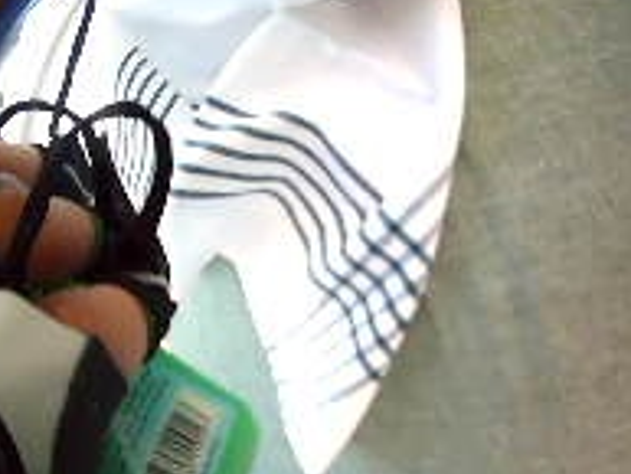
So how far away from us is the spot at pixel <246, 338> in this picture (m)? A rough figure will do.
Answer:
0.18 metres
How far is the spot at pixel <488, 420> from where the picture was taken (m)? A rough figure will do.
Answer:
0.08 metres
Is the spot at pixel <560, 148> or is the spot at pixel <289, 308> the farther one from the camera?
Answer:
the spot at pixel <289, 308>
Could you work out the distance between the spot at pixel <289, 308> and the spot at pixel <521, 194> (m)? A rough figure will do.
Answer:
0.13 metres
